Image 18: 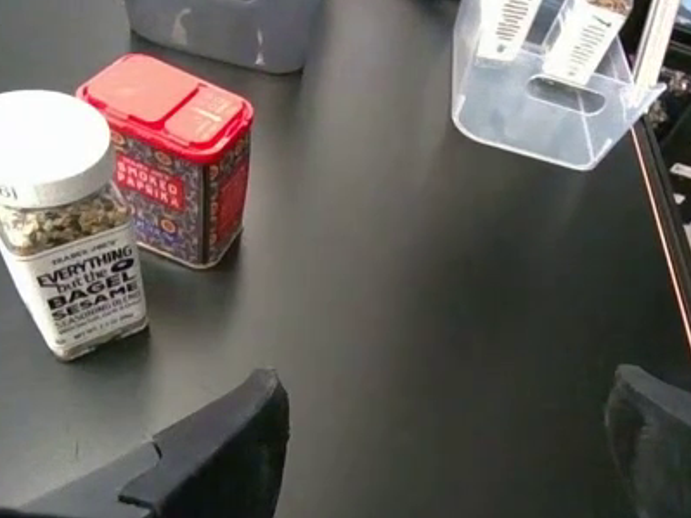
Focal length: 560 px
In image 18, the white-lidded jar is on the left.
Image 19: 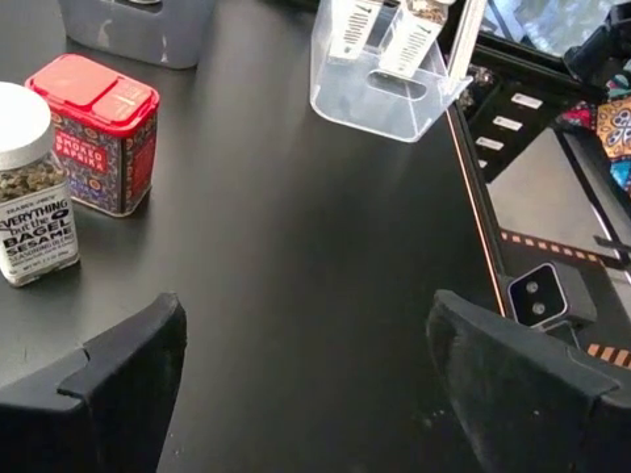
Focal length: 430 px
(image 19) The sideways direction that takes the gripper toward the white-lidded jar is left.
